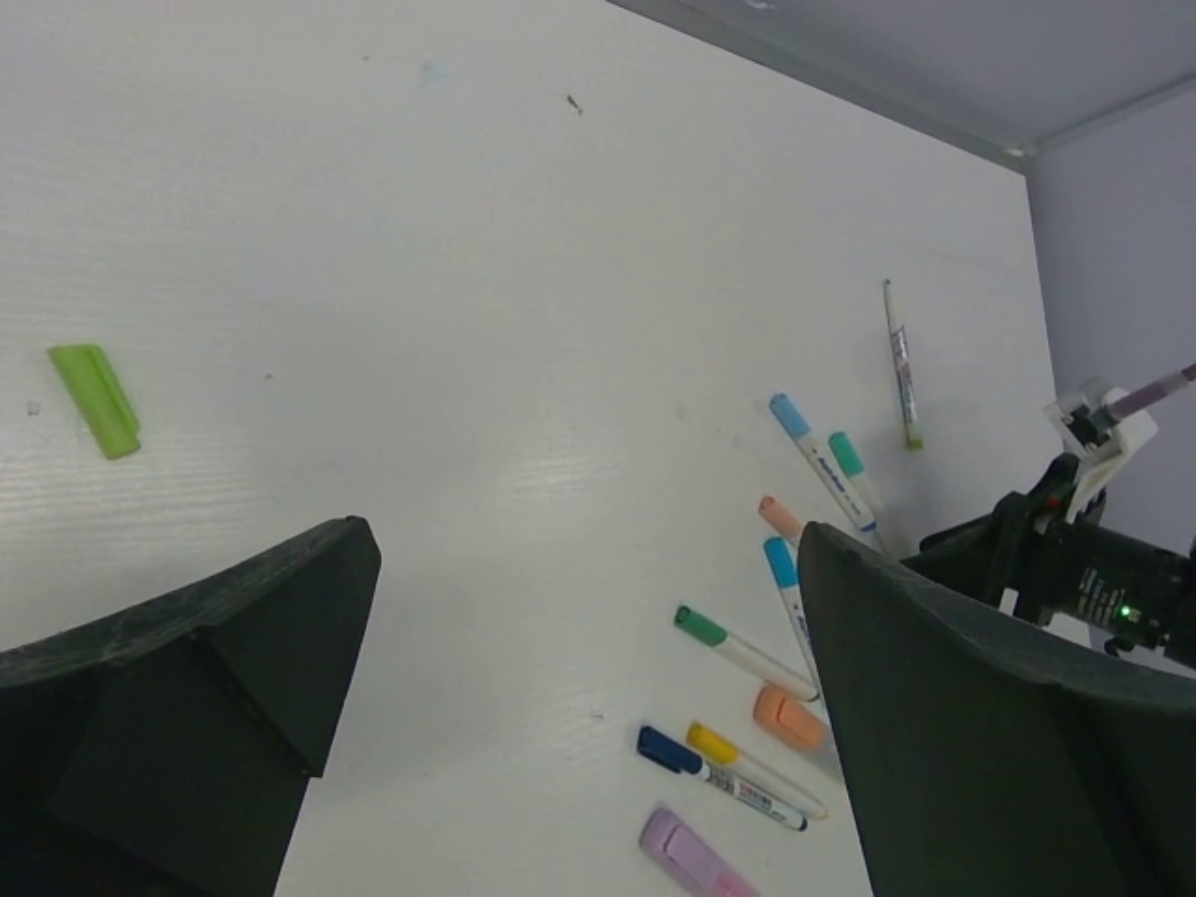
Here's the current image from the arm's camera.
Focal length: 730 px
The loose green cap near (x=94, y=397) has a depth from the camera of 25 cm.
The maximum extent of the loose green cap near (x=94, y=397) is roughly 4 cm.
